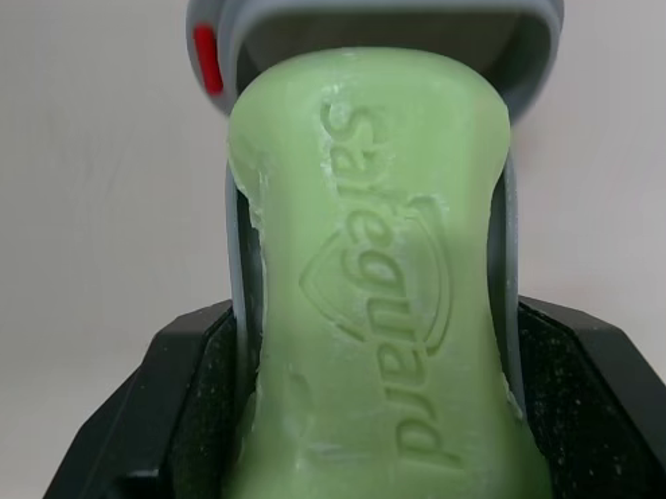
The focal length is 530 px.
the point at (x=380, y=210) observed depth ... 7.4 centimeters
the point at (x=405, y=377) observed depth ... 7.0 centimeters
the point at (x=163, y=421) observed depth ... 6.1 centimeters
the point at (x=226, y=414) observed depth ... 7.9 centimeters
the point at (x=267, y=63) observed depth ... 8.8 centimeters
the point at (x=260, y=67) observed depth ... 8.8 centimeters
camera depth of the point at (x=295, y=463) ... 6.9 centimeters
